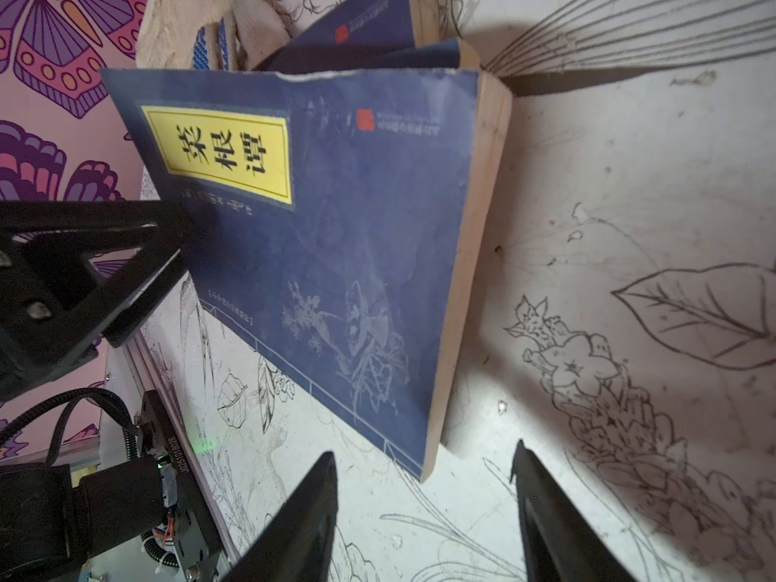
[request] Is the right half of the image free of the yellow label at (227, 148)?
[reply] yes
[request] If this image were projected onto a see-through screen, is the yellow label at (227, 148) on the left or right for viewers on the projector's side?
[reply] left
